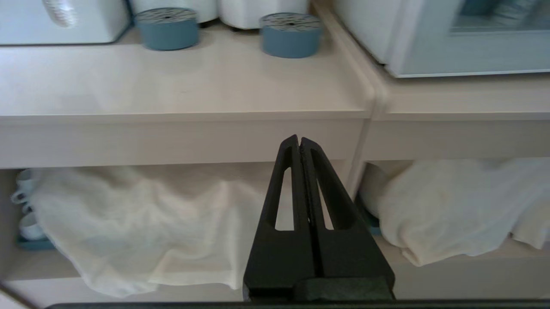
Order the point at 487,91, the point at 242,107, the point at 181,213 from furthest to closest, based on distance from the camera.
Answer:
the point at 181,213 → the point at 487,91 → the point at 242,107

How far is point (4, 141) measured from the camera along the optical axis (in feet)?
1.306

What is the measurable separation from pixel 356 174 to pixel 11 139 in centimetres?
53.3

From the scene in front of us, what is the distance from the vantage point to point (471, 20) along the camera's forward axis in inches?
21.95

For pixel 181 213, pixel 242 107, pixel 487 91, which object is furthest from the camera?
pixel 181 213

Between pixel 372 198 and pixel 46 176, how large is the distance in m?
0.843

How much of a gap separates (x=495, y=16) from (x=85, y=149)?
0.777 m

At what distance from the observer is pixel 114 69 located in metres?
0.477

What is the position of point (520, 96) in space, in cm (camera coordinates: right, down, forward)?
(39.4, -9.9, 44.9)

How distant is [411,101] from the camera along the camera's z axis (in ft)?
1.398

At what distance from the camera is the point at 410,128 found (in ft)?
1.403

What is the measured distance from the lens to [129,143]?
41.5 centimetres

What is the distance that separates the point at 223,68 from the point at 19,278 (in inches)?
29.47

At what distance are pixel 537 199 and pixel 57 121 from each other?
1.043 meters

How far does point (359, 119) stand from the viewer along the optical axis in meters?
0.414

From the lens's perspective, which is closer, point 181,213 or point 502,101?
point 502,101

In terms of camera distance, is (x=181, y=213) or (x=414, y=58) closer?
(x=414, y=58)

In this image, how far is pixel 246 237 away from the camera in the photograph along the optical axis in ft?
2.280

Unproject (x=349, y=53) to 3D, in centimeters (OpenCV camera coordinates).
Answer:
(12.8, -18.3, 48.6)

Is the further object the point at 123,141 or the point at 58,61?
the point at 58,61

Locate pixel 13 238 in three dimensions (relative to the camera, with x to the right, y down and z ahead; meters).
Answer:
(-0.683, 0.211, 0.722)

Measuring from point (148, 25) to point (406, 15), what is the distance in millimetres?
440

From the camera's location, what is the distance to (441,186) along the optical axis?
684mm
